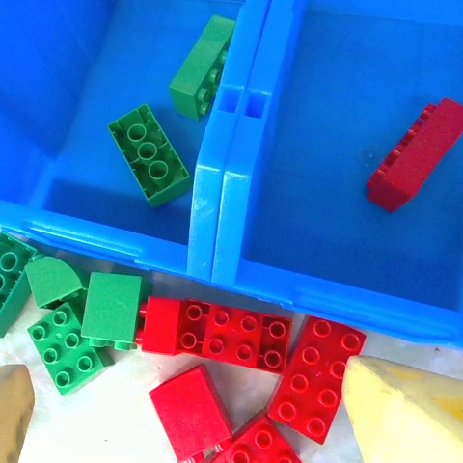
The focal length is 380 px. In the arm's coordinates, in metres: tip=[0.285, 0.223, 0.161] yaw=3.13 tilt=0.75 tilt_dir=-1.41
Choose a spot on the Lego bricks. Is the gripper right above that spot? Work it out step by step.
Lego bricks: pixel (216, 333)
Where the gripper would land: (223, 361)
Error right in the image ≈ -0.003 m
Error up in the image ≈ 0.016 m
Image right, in the arm's axes = (cos(yaw), sin(yaw)) = (cos(3.13), sin(3.13)) = (-1.000, 0.012)
Image up, in the arm's axes = (-sin(yaw), cos(yaw)) = (-0.012, -1.000)
Move = error right * image right + error up * image up = -0.003 * (-1.000, 0.012) + 0.016 * (-0.012, -1.000) = (0.003, -0.016) m
Target = tip + move = (0.285, 0.223) + (0.003, -0.016) = (0.288, 0.207) m
Length of the move = sqrt(0.003^2 + (-0.016)^2) = 0.016 m
Lined up (within 0.02 m)? 0.016 < 0.02, so yes
